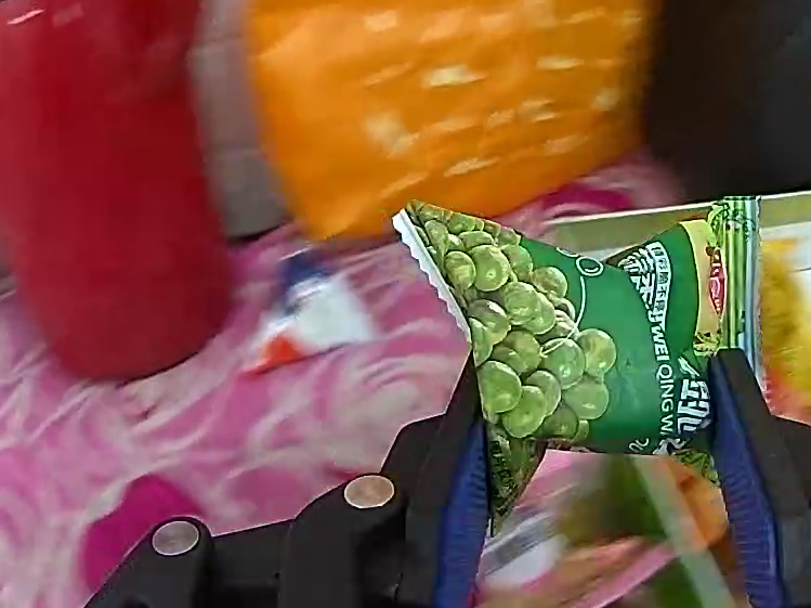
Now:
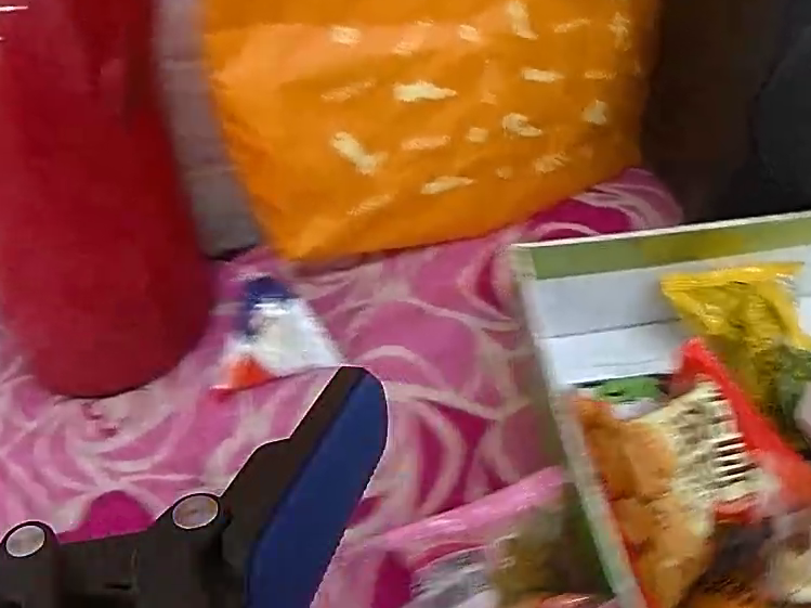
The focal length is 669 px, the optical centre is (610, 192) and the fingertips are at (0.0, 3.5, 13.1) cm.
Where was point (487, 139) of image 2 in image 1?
[508, 122]
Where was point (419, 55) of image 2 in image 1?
[452, 41]
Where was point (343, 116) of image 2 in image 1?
[379, 99]
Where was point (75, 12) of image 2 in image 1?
out of view
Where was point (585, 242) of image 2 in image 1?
[609, 217]
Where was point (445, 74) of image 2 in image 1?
[474, 59]
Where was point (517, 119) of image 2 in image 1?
[535, 104]
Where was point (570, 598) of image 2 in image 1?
[622, 544]
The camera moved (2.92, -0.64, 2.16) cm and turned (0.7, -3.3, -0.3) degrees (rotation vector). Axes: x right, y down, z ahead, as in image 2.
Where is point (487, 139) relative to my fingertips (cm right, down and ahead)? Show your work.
Match in image 1: (508, 122)
Lens distortion: small
Corrected for the turn = (508, 122) rotated by (-0.7, 3.3, 0.3) degrees = (548, 130)
Shift in x = 548 - 487 = 61 px
Pixels from centre = 548 - 610 = -62 px
Depth = (focal length × move right - pixels from centre × move ahead) / shift = (669 × 2.92 - (-62) × 2.16) / 61 = (1953.48 - (-133.92)) / 61 = 2087.4 / 61 = 34.2 cm
Right of the camera = (x - centre x) × depth / focal length = (487 - 610) × 34.2 / 669 = -6.3 cm
Down from the camera = (y - centre y) × depth / focal length = (139 - 192) × 34.2 / 669 = -2.7 cm
Offset = (right, down, depth) - fingertips = (-6.3, -2.7, 34.2) - (0.0, 3.5, 13.1) = (-6.3, -6.2, 21.1) cm
Between the fingers? no
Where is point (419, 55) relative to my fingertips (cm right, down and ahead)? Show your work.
Match in image 1: (452, 41)
Lens distortion: small
Corrected for the turn = (452, 41) rotated by (-0.7, 3.3, 0.3) degrees = (493, 51)
Shift in x = 493 - 419 = 74 px
Pixels from centre = 493 - 610 = -117 px
Depth = (focal length × move right - pixels from centre × move ahead) / shift = (669 × 2.92 - (-117) × 2.16) / 74 = (1953.48 - (-252.72)) / 74 = 2206.2 / 74 = 29.8 cm
Right of the camera ≈ -8.8 cm
Down from the camera ≈ -6.3 cm
Offset = (right, down, depth) - fingertips = (-8.8, -6.3, 29.8) - (0.0, 3.5, 13.1) = (-8.8, -9.8, 16.7) cm
Between the fingers? no
